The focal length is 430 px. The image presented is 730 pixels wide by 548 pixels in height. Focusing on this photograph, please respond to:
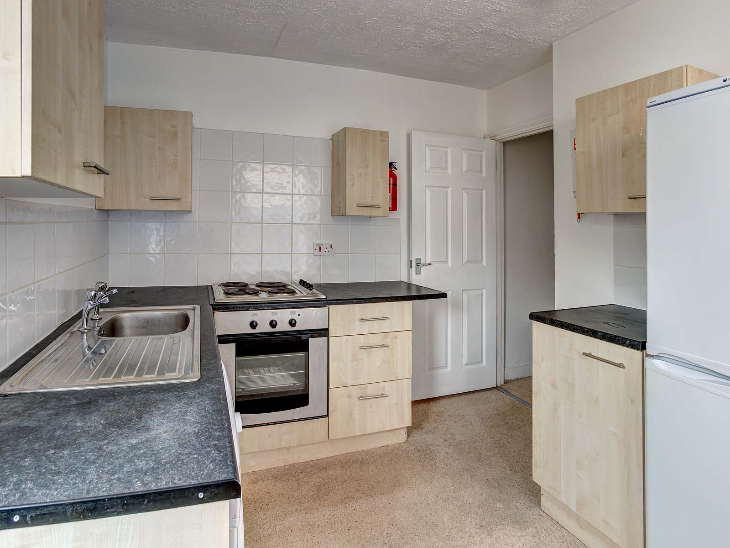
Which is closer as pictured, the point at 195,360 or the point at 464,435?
the point at 195,360

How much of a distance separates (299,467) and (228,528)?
1.84m

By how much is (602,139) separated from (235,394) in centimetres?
222

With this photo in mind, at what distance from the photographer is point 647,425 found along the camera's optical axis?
1510 mm

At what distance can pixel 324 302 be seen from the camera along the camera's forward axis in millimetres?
2377

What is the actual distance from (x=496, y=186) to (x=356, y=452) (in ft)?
7.78

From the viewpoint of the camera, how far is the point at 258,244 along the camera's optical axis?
2857 millimetres

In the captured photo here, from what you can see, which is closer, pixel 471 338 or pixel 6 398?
pixel 6 398

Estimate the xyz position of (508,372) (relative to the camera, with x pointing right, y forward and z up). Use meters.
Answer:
(1.28, 3.84, -0.88)

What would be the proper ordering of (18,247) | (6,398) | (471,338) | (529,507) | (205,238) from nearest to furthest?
(6,398)
(18,247)
(529,507)
(205,238)
(471,338)

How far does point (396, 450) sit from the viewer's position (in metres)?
2.59

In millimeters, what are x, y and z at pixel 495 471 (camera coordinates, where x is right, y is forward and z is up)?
(720, 2379, -1091)

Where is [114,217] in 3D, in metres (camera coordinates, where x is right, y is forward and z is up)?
(-1.53, 2.56, 0.34)

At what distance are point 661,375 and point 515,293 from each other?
2.43m

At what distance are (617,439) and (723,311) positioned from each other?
24.7 inches

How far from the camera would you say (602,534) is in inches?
68.8

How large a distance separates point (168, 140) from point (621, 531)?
2.77 meters

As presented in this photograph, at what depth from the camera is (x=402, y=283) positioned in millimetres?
3117

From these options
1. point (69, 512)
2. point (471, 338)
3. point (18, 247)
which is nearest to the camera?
point (69, 512)

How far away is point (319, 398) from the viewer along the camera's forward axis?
2.42 metres

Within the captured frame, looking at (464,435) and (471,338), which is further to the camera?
(471,338)

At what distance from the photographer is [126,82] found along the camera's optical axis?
2582 mm

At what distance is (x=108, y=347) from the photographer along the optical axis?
1.41 m
